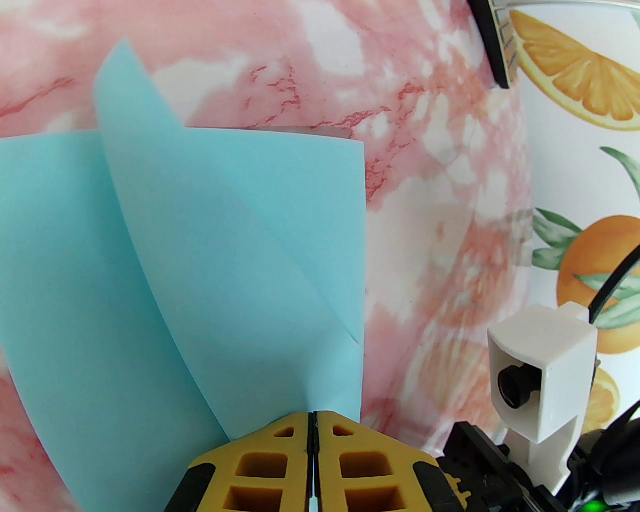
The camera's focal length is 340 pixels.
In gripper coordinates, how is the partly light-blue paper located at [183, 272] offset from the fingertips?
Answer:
Left by 0.8 inches, up by 2.0 inches, back by 0.2 inches
